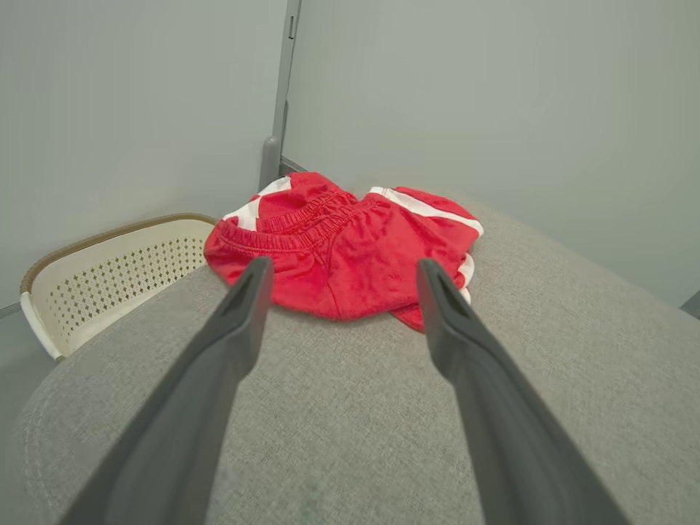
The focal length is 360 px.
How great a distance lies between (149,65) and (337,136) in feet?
1.638

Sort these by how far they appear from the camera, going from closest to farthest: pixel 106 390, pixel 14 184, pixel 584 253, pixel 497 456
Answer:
pixel 497 456 < pixel 106 390 < pixel 14 184 < pixel 584 253

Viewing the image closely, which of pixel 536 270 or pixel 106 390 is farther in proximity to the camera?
pixel 536 270

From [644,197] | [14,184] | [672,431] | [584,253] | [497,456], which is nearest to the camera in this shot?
[497,456]

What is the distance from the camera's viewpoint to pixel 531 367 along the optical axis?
0.267 m

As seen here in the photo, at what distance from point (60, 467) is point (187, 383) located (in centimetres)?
18.1

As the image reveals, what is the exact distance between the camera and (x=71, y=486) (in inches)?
6.65

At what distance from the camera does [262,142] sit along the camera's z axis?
70.9 centimetres

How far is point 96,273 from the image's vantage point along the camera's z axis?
0.539 m

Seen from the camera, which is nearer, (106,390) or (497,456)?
(497,456)

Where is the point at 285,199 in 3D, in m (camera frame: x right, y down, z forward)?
(-0.061, -0.060, 0.337)

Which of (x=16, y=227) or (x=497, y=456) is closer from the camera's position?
(x=497, y=456)

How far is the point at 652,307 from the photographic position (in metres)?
0.370

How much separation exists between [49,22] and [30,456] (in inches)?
16.38

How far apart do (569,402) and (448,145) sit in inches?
23.71

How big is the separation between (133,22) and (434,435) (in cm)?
53.7

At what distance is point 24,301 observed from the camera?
0.412 m

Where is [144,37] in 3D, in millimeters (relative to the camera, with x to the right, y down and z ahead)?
(-259, -285, 422)

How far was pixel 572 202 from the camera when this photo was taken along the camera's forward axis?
0.670 m

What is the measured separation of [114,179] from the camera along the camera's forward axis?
1.634ft

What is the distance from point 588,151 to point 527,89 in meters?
0.150

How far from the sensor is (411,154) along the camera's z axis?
0.799 metres

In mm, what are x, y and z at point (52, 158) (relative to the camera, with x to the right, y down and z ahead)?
(-371, -129, 414)
